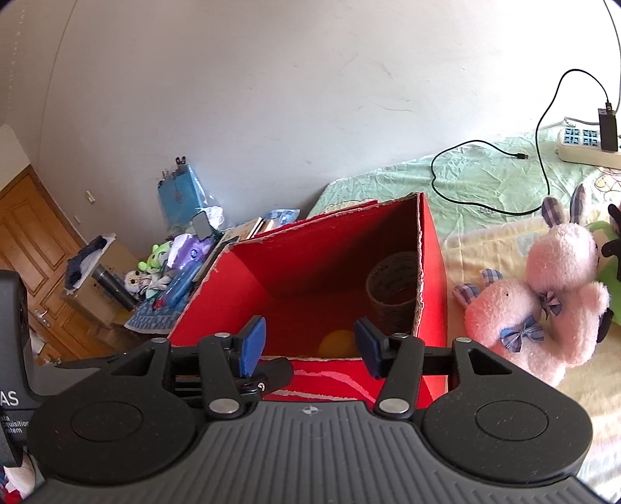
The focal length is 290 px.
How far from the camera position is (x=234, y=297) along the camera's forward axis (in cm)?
42.1

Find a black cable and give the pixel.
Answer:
[477,204]

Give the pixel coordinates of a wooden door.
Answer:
(31, 252)

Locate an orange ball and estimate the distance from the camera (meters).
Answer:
(337,341), 0.287 meters

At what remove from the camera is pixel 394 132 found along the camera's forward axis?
0.620m

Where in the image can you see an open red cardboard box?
[433, 279]

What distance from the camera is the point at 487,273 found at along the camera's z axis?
292 millimetres

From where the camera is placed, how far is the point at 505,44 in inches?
14.65

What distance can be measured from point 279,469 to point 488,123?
69.2cm

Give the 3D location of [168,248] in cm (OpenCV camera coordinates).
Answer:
(-54.4, -1.2, 100.6)

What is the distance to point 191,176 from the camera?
0.888 metres

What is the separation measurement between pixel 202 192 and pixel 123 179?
56.9 centimetres

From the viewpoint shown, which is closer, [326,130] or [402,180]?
[402,180]

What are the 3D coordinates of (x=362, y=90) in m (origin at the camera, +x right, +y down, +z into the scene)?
(0.113, -0.364, 0.576)

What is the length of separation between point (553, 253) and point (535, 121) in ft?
1.640

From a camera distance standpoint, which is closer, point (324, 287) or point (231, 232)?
point (324, 287)

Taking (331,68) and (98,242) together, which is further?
(98,242)

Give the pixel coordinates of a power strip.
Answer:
[586, 145]

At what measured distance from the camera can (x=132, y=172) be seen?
1.062 m

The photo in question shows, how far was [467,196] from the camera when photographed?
1.453ft

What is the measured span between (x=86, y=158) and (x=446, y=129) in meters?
1.609

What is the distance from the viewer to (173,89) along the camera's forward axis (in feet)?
2.369
